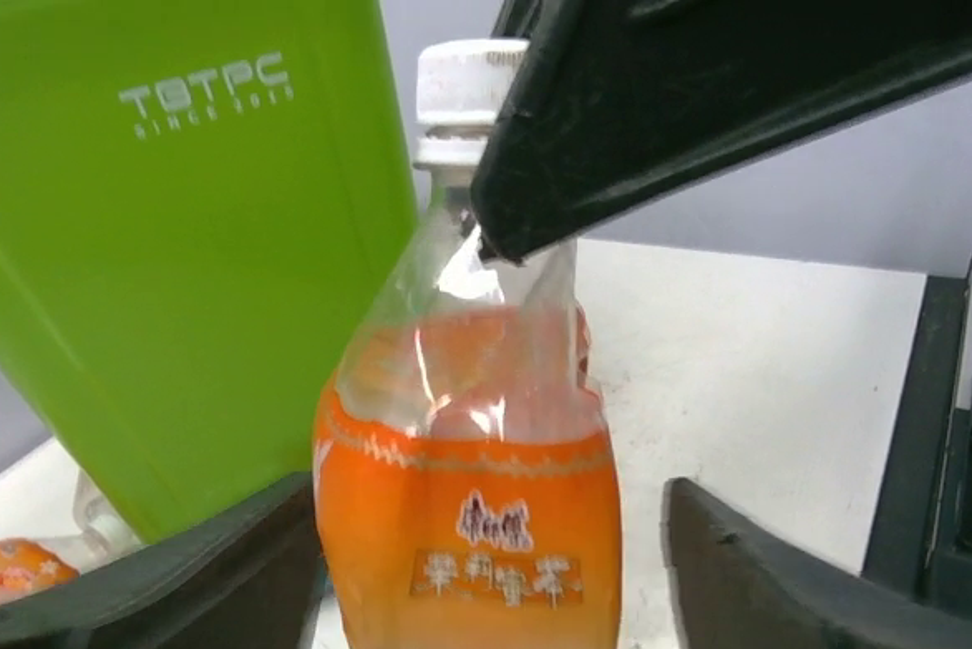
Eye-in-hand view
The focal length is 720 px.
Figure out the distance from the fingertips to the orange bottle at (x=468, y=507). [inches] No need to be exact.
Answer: The orange bottle at (x=468, y=507) sits 2 inches from the gripper's fingertips.
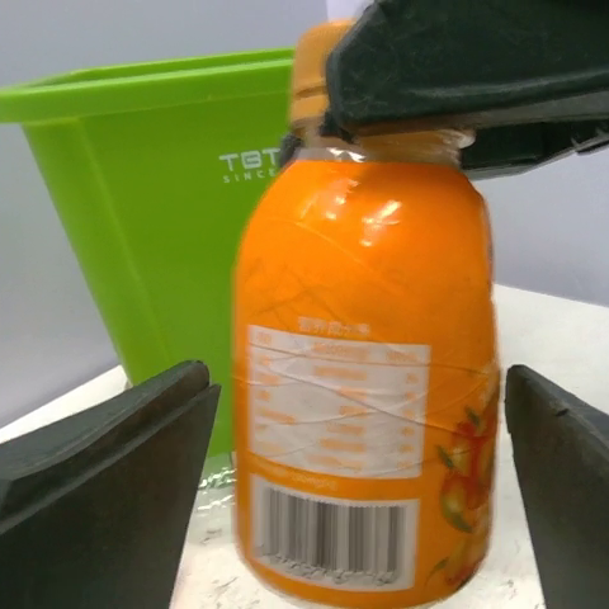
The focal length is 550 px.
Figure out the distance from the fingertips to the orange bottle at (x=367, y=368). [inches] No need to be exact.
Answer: The orange bottle at (x=367, y=368) sits 2 inches from the gripper's fingertips.
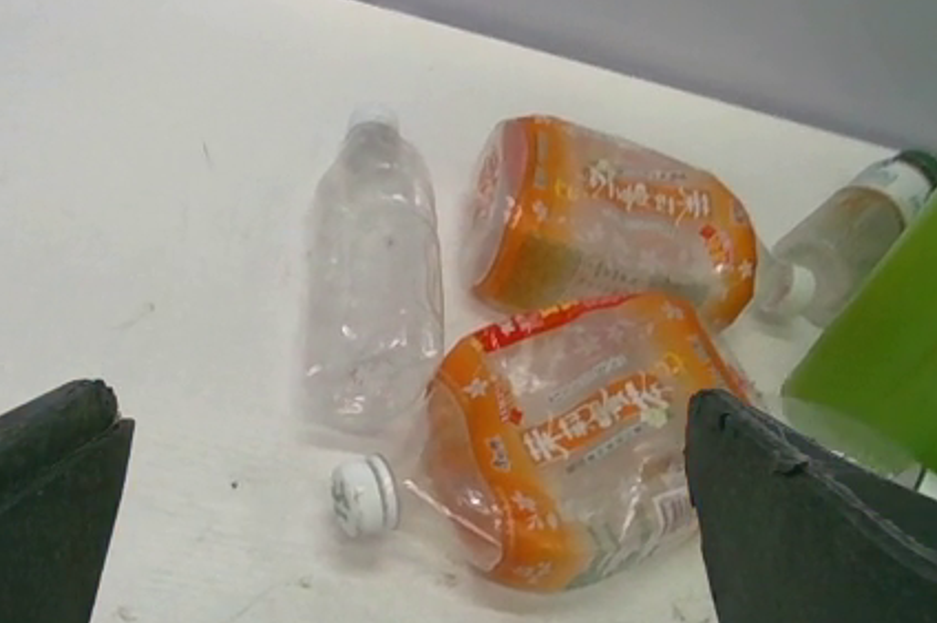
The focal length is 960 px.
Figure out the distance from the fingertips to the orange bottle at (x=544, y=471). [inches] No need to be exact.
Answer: The orange bottle at (x=544, y=471) sits 11 inches from the gripper's fingertips.
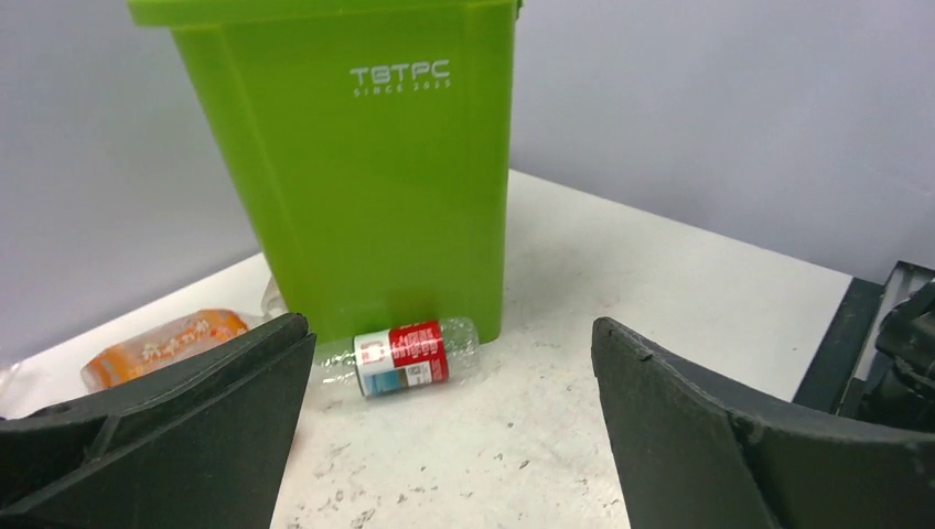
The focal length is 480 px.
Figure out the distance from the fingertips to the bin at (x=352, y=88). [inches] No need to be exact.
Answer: The bin at (x=352, y=88) sits 11 inches from the gripper's fingertips.
